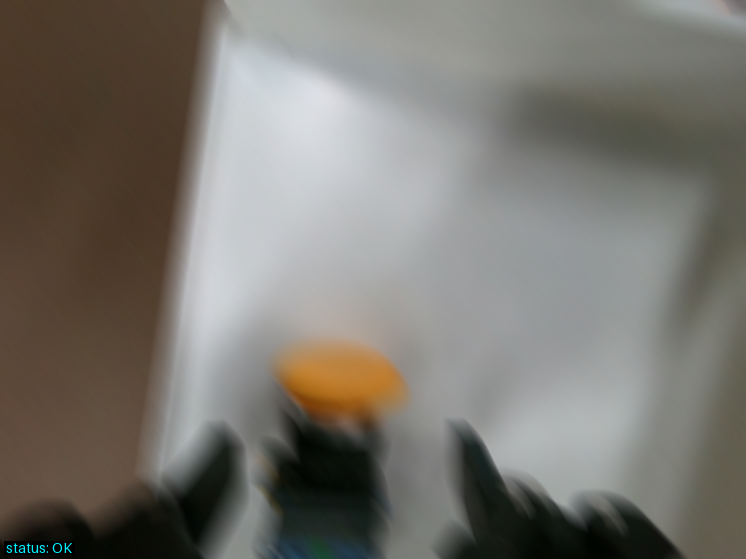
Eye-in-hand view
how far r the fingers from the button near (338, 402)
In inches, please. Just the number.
1.8
